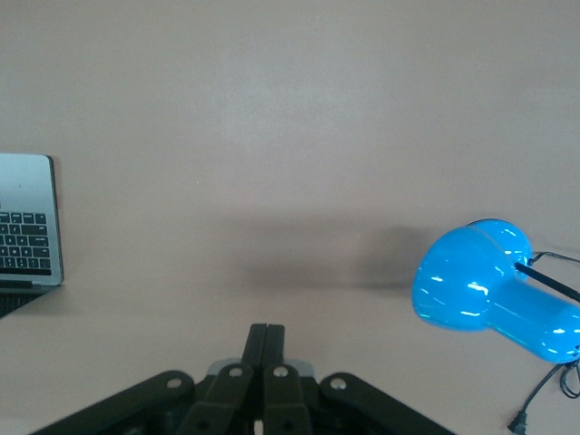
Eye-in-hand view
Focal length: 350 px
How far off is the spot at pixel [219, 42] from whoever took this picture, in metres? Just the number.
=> 0.511
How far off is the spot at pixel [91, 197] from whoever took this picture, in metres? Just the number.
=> 0.554
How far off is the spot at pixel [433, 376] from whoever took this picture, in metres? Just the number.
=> 0.619
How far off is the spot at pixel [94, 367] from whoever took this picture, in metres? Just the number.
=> 0.611
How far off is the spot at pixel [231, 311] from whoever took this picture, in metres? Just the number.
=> 0.592
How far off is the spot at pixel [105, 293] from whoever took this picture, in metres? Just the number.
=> 0.585
